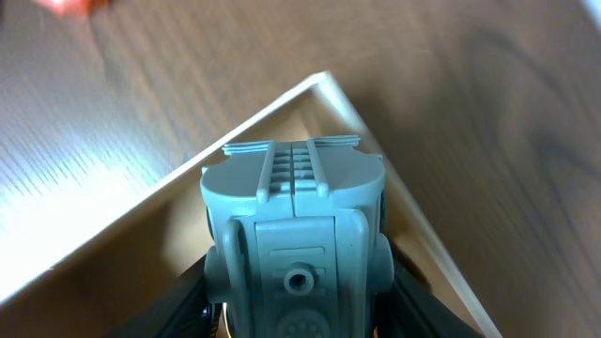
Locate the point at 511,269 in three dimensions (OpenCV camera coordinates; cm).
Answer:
(18.1, 8.7, 25.6)

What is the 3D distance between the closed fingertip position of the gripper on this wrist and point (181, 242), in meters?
0.14

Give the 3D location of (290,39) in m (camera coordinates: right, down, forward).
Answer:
(-0.005, -0.093, 0.222)

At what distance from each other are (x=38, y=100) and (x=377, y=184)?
233 millimetres

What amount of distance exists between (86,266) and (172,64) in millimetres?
150

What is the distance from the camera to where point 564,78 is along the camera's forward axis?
0.26 m

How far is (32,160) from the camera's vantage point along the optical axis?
19.9cm

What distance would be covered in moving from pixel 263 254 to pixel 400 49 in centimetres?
21.8

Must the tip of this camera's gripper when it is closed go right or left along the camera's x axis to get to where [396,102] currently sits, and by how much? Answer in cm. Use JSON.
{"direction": "right", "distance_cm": 7.7}

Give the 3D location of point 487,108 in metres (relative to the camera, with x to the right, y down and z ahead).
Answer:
(0.156, -0.049, 0.248)

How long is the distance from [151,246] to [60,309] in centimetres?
7.0

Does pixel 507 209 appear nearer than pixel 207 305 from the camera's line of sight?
No

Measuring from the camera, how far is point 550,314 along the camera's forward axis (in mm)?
263

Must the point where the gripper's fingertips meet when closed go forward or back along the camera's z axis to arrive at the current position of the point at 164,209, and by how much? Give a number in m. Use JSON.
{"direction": "forward", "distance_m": 0.116}

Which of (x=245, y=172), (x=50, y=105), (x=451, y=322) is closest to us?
(x=451, y=322)

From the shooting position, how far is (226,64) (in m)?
0.21

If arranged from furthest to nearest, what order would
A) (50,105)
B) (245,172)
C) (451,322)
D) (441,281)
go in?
(441,281)
(50,105)
(245,172)
(451,322)

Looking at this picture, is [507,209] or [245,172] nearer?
[245,172]

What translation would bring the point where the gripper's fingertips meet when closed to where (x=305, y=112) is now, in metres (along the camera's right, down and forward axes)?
(0.006, -0.076, 0.130)

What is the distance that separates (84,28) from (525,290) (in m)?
0.40

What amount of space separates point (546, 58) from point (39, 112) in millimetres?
387

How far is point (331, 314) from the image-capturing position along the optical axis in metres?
0.07

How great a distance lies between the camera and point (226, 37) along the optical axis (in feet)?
0.70

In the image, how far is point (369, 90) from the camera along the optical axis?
23.2 centimetres

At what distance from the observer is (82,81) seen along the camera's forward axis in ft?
0.66

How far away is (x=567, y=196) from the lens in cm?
26.2

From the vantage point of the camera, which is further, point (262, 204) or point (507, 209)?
point (507, 209)
